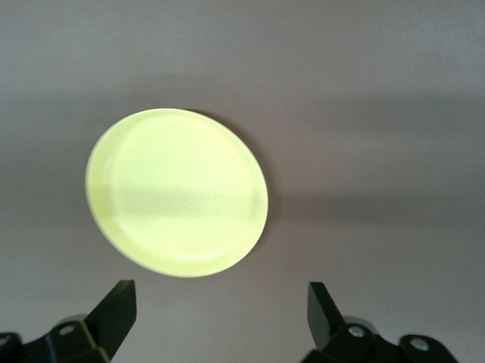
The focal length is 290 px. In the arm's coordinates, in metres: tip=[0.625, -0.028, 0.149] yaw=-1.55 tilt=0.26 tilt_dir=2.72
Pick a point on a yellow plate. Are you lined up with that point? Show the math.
Yellow plate: pixel (177, 193)
Going straight down, the gripper lands at: (247, 195)
Error right in the picture ≈ -0.073 m
Error up in the picture ≈ -0.001 m
Picture right, in the arm's axes = (cos(yaw), sin(yaw)) = (cos(-1.55), sin(-1.55)) = (0.021, -1.000)
Picture up, in the arm's axes = (-sin(yaw), cos(yaw)) = (1.000, 0.021)
Move = error right · picture right + error up · picture up = -0.073 · (0.021, -1.000) + (-0.001) · (1.000, 0.021) = (-0.003, 0.073) m
Target = tip + move = (0.625, -0.028) + (-0.003, 0.073) = (0.622, 0.045) m
Distance to move = √((-0.003)² + 0.073²) = 0.073 m
Lined up (within 0.02 m)? 0.073 ≥ 0.02, so no
